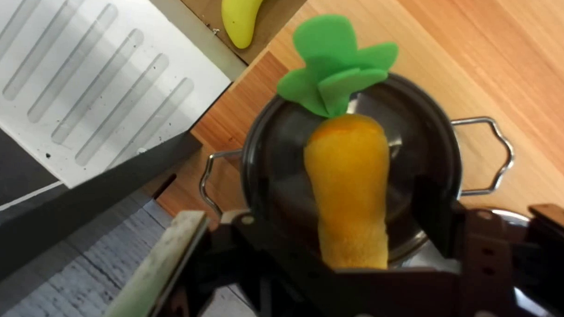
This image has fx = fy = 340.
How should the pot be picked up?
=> Lift it by its metal side handles and keep it level.
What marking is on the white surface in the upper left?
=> Parallel diagonal grooves
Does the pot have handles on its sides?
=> Yes, metal ones.
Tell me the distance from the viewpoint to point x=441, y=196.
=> 0.139 meters.
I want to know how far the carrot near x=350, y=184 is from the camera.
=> 0.146 meters.
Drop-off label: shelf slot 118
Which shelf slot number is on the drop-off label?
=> The label says shelf slot 118.
